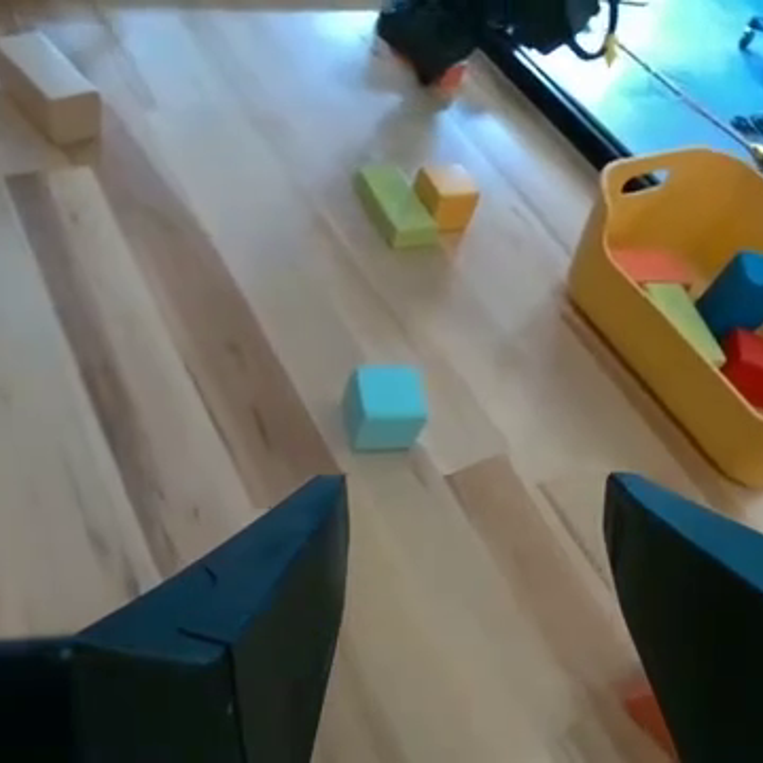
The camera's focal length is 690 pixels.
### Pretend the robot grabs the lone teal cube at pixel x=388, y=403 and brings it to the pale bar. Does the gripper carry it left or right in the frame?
Left

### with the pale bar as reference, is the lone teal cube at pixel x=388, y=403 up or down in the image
Down

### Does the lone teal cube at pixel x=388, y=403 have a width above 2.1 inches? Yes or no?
No

